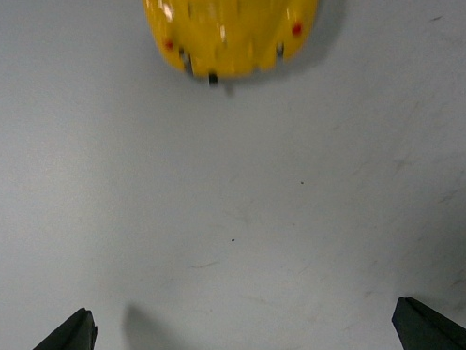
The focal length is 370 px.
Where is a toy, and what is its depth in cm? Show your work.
Pixel: (213, 39)
Edges: (155, 40), (305, 40)
Size in pixels = 305 - 155 = 150 px
Actual size ≈ 3.4 cm
Depth = focal length * actual size / size in pixels = 370 * 3.4 / 150 = 8.4 cm
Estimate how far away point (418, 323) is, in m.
0.090
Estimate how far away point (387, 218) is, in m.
0.101
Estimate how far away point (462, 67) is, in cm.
9.2
